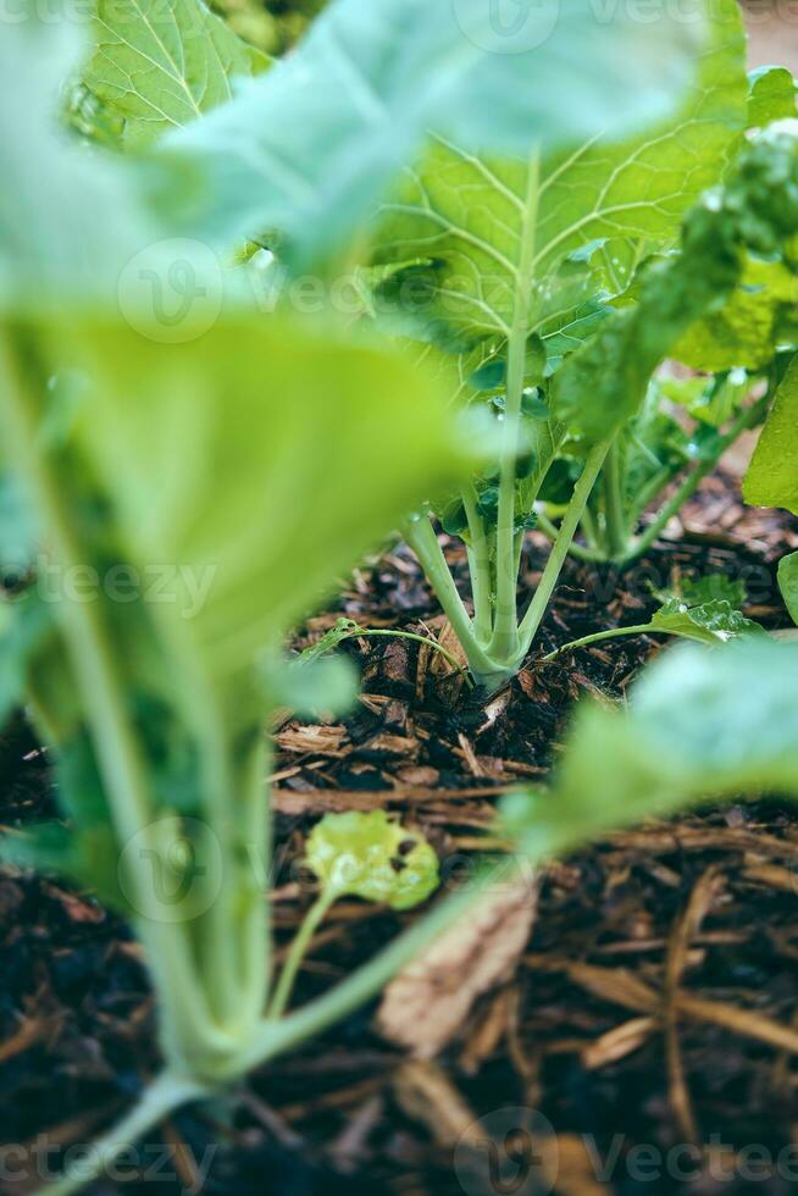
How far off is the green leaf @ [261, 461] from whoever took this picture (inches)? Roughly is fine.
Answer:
11 inches
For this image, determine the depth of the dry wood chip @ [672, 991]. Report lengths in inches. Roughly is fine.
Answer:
14 inches
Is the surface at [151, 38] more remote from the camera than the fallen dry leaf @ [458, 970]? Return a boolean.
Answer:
True
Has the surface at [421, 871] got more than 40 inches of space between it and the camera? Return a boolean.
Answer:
False
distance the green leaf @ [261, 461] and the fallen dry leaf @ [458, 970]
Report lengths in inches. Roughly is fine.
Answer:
6 inches
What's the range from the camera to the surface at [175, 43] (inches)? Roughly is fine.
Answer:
18 inches
